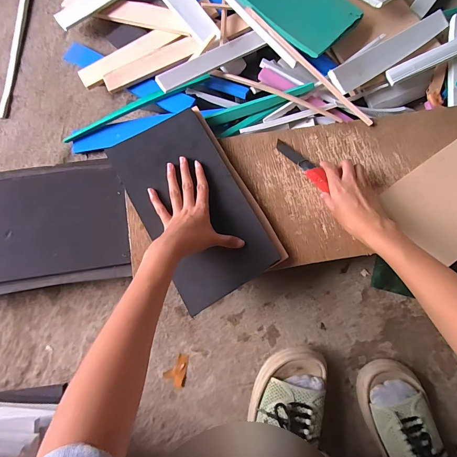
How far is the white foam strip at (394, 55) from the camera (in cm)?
55.5
